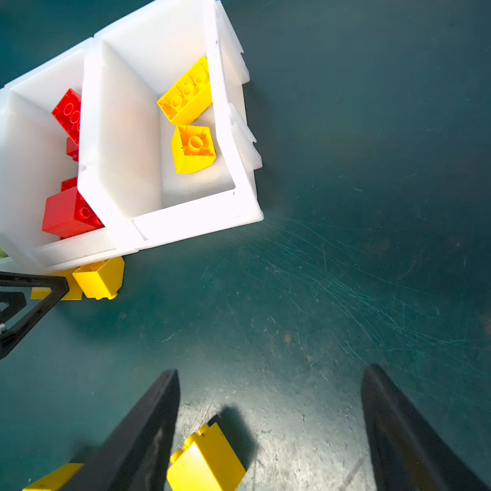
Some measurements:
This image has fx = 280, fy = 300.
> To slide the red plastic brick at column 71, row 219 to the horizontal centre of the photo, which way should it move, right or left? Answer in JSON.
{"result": "right"}
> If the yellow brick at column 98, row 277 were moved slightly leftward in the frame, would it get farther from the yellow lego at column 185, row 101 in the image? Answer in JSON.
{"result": "yes"}
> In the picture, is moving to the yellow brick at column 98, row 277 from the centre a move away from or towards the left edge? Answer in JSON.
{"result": "towards"}
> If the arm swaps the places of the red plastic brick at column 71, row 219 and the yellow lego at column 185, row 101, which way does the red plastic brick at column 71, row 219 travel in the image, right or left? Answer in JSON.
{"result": "right"}
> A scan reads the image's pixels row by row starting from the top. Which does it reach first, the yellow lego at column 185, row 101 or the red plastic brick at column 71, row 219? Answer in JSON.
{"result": "the yellow lego"}
